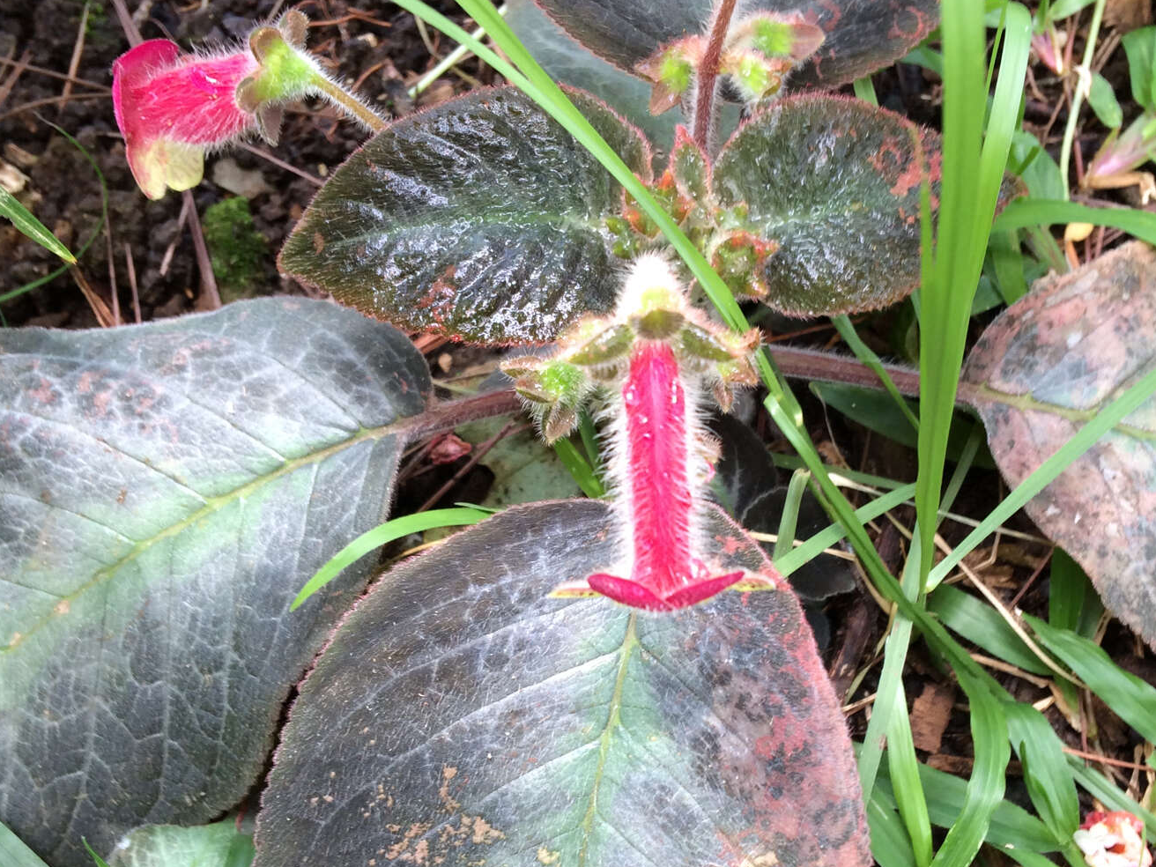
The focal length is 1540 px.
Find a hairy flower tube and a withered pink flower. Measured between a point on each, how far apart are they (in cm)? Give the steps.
Hairy flower tube: at (648, 432), depth ≈ 15.3 cm
Withered pink flower: at (211, 102), depth ≈ 17.4 cm
Offset in the image plane ≈ 6.2 cm
Depth offset = 17.4 − 15.3 = 2.1 cm
Distance = √(offset in the image plane² + depth offset²) = √(6.2² + 2.1²) = 6.5 cm
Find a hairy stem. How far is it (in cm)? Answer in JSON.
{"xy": [725, 20], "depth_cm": 16.9}
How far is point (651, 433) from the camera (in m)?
0.152
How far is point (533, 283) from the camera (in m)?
0.176
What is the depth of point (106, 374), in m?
0.181
